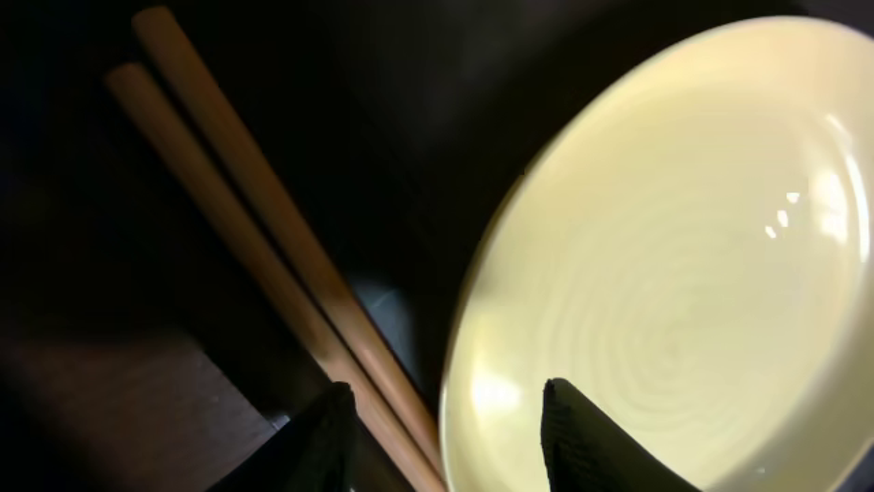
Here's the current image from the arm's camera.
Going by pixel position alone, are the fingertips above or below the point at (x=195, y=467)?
above
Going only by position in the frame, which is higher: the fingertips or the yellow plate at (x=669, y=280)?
the yellow plate at (x=669, y=280)
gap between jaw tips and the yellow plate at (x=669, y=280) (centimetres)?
roughly 9.3 centimeters
